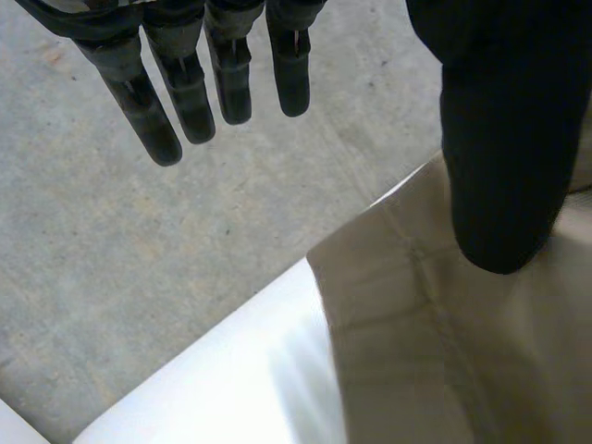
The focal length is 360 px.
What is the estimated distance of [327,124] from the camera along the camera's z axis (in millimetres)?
545

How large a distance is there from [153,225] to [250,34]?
29.8 cm

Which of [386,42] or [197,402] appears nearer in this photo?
[197,402]

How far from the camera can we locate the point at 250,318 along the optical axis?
477 mm

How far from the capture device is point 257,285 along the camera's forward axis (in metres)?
0.54

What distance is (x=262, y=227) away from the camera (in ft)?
1.76

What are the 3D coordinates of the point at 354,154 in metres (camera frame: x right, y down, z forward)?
(0.089, -0.110, 0.561)

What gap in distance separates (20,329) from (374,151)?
0.55 meters

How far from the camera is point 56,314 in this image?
18.90 inches

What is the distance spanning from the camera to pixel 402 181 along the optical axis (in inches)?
22.55

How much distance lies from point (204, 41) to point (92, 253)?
32.5cm

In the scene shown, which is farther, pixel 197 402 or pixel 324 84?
pixel 324 84

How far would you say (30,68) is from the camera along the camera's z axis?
0.44m

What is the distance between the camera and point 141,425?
40.4 centimetres

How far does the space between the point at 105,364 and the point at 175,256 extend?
178 millimetres

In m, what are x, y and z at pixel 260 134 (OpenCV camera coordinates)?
(-0.053, -0.130, 0.522)

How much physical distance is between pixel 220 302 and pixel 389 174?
32.9 cm

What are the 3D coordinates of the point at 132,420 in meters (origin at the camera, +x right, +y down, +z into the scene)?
(-0.197, 0.234, 0.431)

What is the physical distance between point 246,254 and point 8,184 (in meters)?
0.31

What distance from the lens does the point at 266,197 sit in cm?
53.4
